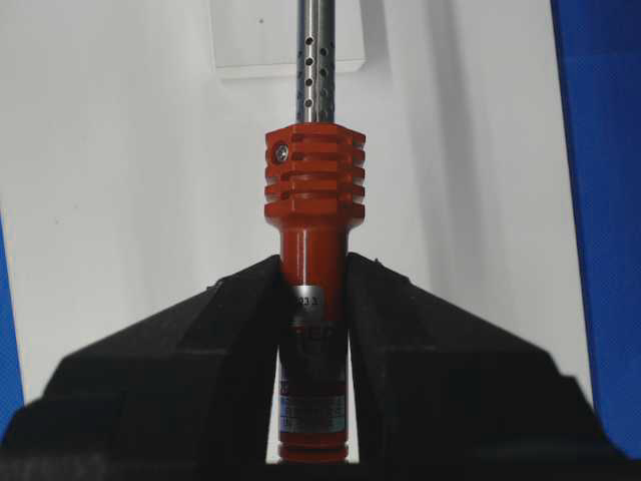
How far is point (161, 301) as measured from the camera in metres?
0.243

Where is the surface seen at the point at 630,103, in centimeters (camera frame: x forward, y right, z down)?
(28.8, 13.9, -6.5)

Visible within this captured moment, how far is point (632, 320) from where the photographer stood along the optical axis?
28.4 cm

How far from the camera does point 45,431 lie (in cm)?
6.8

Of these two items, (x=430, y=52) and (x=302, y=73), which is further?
(x=430, y=52)

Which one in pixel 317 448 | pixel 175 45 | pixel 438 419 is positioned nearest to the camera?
pixel 438 419

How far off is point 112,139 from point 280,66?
6.8 centimetres

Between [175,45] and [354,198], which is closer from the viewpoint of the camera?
[354,198]

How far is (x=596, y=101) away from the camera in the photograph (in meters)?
0.285

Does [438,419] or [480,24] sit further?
[480,24]

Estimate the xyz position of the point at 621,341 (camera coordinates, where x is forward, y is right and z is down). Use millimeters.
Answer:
(282, 132, 40)

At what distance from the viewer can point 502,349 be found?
0.083 meters

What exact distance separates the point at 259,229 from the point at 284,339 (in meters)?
0.106

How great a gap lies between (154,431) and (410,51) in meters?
0.220

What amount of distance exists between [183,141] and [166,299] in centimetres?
6.0

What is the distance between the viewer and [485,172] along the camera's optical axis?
0.856 ft

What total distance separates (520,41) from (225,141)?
0.414 feet

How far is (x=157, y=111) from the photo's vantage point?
0.804ft

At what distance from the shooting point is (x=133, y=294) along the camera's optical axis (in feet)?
0.794

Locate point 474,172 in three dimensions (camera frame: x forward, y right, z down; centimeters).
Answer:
(26.0, 6.3, -3.1)

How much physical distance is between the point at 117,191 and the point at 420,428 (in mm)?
197

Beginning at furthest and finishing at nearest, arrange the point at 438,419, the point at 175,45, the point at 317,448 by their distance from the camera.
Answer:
1. the point at 175,45
2. the point at 317,448
3. the point at 438,419

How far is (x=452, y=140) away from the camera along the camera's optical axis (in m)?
0.259
